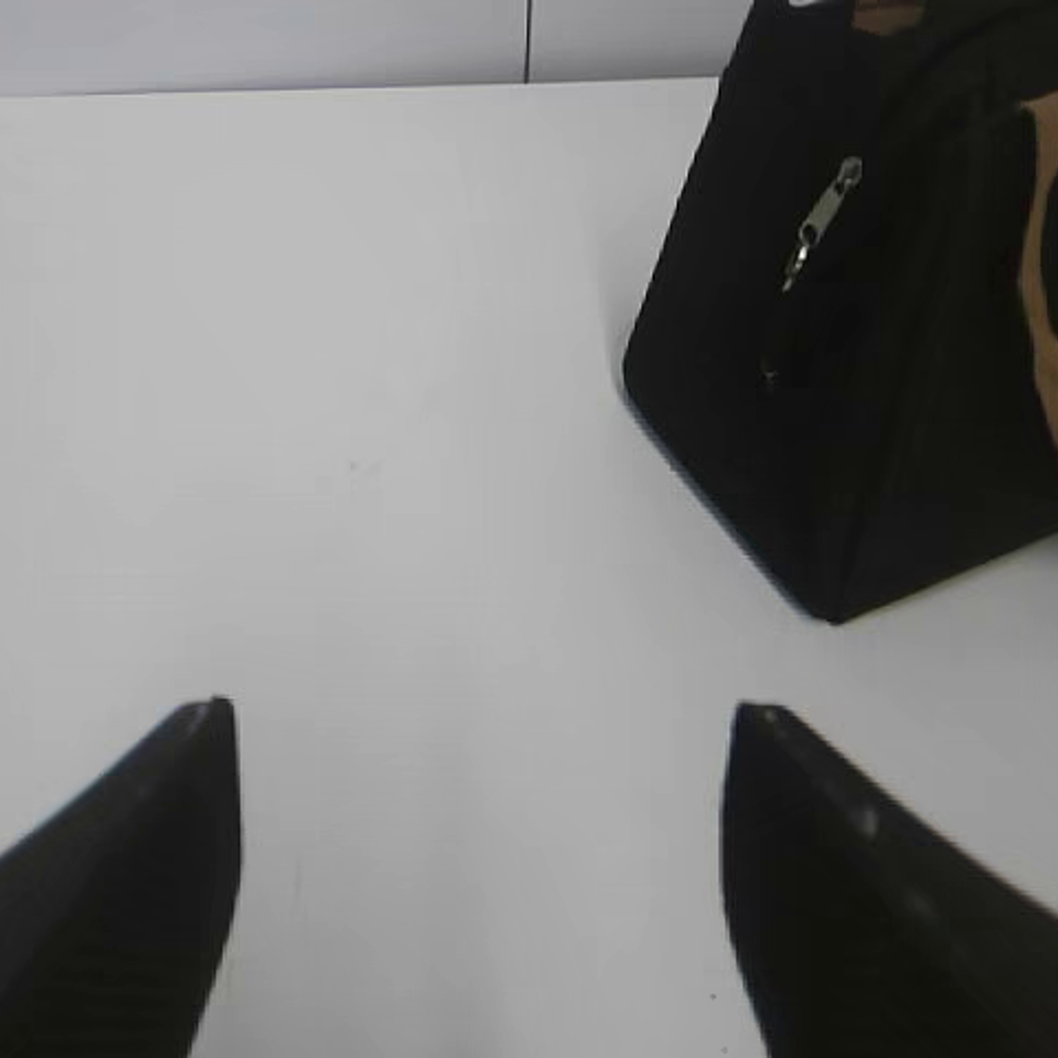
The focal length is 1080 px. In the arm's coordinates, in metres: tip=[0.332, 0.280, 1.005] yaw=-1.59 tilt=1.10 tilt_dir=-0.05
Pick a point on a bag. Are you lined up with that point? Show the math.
Bag: pixel (900, 395)
Spot straight below the gripper: below the image
Error right in the image: about 0.139 m
Error up in the image: about 0.196 m
Image right, in the arm's axes = (cos(yaw), sin(yaw)) = (cos(-1.59), sin(-1.59)) = (-0.019, -1.000)
Image up, in the arm's axes = (-sin(yaw), cos(yaw)) = (1.000, -0.019)
Move = error right * image right + error up * image up = 0.139 * (-0.019, -1.000) + 0.196 * (1.000, -0.019) = (0.193, -0.143) m
New position = tip + move = (0.332, 0.280) + (0.193, -0.143) = (0.525, 0.137) m
Distance to move = sqrt(0.193^2 + (-0.143)^2) = 0.240 m
Lined up (within 0.02 m)? 0.240 >= 0.02, so no
